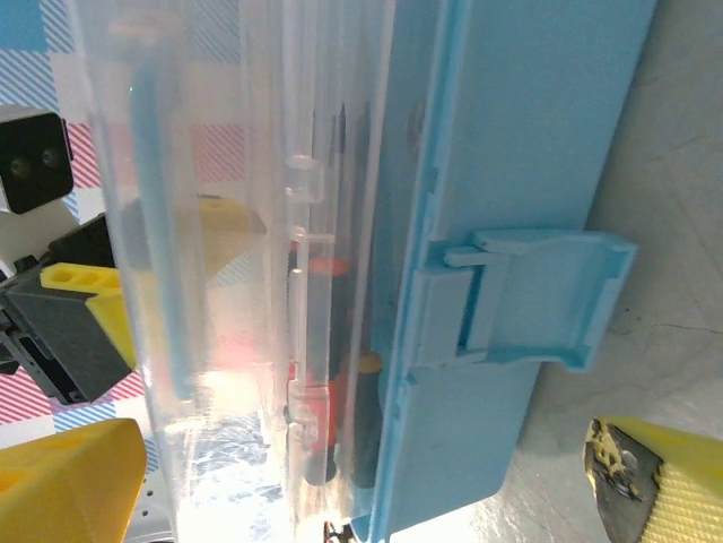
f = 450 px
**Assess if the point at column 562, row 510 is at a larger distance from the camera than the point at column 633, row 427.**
yes

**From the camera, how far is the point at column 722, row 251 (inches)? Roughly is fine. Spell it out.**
five inches

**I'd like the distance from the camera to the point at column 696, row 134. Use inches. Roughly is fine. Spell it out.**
five inches

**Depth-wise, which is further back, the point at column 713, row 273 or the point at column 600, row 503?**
the point at column 713, row 273

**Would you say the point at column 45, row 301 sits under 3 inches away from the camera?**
no

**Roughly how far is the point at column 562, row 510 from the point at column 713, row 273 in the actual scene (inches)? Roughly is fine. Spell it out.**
five inches

